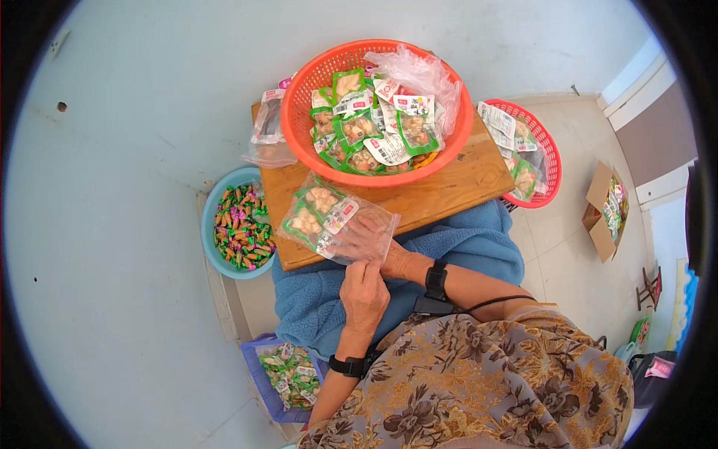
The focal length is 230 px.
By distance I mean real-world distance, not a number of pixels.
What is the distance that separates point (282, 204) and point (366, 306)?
1.020 ft

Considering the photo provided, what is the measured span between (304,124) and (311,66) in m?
0.143

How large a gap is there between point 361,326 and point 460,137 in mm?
376

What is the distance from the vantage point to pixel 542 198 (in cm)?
55.7

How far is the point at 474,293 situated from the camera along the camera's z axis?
0.329 meters

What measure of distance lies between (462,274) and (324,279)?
0.976 ft

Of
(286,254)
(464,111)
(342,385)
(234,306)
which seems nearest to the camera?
(342,385)

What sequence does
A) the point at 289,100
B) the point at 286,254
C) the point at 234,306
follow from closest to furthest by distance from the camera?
the point at 289,100 → the point at 286,254 → the point at 234,306

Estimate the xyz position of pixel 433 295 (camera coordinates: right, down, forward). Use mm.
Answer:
(141, 137, 378)

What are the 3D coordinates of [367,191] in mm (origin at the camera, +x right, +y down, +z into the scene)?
(29, -61, 502)

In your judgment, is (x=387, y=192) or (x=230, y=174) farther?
(x=230, y=174)

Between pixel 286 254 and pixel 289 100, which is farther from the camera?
pixel 286 254

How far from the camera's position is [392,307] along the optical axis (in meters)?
0.466

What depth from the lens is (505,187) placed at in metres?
0.478

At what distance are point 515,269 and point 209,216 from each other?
3.893 ft

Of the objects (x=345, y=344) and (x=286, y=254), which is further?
(x=286, y=254)

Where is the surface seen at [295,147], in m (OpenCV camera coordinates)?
(-0.106, -0.130, 0.395)

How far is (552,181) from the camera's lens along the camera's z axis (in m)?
0.562

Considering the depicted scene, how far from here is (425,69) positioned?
418mm

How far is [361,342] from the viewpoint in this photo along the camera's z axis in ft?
1.159

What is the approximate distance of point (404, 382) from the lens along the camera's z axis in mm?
246

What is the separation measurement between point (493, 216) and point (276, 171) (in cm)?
55.2

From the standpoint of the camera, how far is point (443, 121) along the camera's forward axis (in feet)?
1.351
